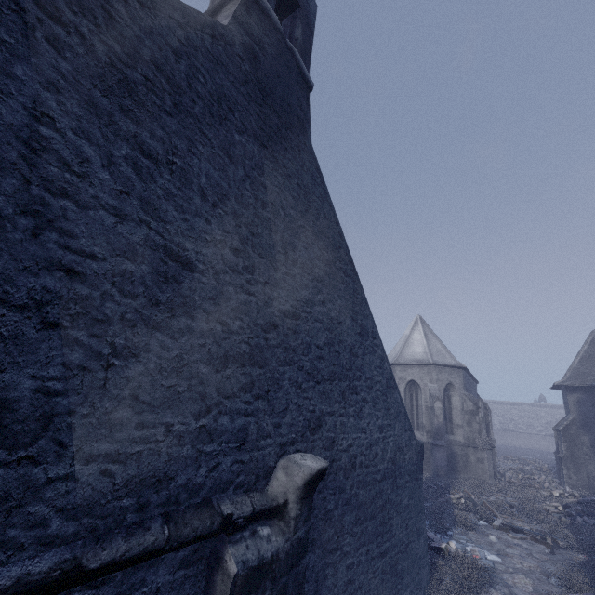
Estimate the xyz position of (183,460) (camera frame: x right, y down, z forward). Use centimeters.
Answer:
(-101, 144, 263)

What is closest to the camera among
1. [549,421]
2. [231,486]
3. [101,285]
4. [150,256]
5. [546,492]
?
[101,285]

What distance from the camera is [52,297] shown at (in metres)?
1.92

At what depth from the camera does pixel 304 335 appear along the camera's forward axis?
14.3 ft

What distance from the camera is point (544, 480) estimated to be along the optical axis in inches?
850

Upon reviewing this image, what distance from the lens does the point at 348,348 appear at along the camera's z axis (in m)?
5.32

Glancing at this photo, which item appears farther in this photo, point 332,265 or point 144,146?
point 332,265

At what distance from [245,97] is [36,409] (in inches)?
158

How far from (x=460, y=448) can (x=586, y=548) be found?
1047cm

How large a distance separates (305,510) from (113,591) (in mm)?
2011

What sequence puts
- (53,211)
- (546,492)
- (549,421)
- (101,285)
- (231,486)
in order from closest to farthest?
(53,211)
(101,285)
(231,486)
(546,492)
(549,421)

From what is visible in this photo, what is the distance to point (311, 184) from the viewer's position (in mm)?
5082

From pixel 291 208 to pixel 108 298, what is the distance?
2976mm

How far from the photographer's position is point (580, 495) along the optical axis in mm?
16859

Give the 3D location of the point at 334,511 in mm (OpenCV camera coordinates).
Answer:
(541, 3154, 4379)

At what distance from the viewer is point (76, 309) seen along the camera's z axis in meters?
2.03

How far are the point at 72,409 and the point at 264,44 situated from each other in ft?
17.0

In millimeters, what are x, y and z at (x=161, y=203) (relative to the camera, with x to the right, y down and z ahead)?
(-1225, -849, 2676)

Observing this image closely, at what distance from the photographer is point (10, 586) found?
5.24 feet

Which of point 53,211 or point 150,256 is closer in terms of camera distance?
point 53,211

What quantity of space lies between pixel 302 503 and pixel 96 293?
123 inches

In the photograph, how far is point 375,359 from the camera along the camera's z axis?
6.16m
